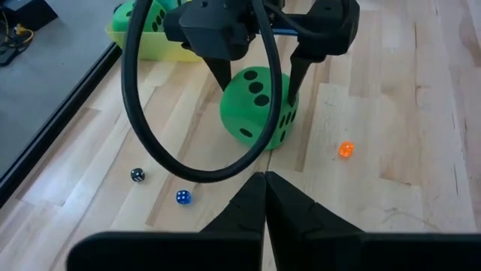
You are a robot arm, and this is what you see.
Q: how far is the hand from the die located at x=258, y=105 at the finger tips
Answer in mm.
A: The Euclidean distance from the gripper fingertips to the die located at x=258, y=105 is 171mm.
